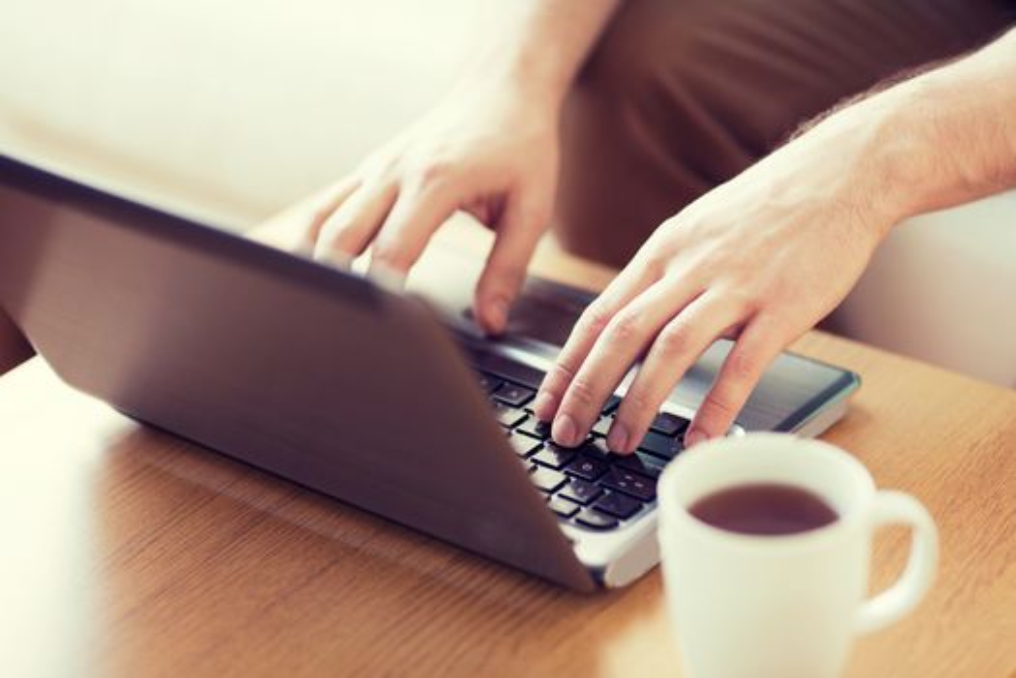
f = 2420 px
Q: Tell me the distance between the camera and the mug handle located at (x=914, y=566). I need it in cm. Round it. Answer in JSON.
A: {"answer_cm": 111}
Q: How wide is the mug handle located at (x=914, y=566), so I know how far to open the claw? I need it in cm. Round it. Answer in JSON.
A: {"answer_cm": 3}
